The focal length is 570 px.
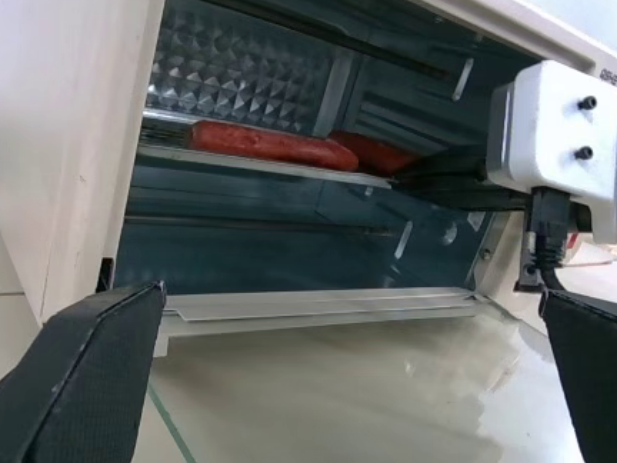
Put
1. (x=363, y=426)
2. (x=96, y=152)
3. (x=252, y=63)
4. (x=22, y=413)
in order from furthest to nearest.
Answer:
(x=252, y=63), (x=363, y=426), (x=96, y=152), (x=22, y=413)

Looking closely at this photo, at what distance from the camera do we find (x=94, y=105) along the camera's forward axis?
0.670ft

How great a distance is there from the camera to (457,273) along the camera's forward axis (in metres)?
0.411

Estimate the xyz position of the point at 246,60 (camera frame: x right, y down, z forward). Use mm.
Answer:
(-48, -133, 446)

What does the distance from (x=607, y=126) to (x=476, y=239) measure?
17.8cm

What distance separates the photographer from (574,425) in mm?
89

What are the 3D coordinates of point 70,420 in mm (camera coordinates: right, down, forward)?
(-28, 22, 64)

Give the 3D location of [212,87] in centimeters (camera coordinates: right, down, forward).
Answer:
(-7.5, -11.1, 44.4)

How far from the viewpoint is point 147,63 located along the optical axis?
0.199 m

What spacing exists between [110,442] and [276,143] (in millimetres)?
233

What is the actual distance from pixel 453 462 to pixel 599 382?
21.5cm

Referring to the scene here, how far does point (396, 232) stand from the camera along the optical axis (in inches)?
16.70

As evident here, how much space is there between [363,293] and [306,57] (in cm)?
24.8

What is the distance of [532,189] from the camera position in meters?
0.240

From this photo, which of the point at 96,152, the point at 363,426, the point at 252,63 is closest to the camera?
the point at 96,152

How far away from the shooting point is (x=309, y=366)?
0.321m

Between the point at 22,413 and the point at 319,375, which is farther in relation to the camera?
the point at 319,375

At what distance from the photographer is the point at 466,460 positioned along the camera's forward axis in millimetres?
277

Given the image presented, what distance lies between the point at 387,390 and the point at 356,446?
5.8 centimetres

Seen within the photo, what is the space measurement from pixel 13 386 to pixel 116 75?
0.154 metres

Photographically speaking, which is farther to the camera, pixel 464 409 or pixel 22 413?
pixel 464 409

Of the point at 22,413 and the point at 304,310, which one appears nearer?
the point at 22,413

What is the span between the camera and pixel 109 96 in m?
0.199
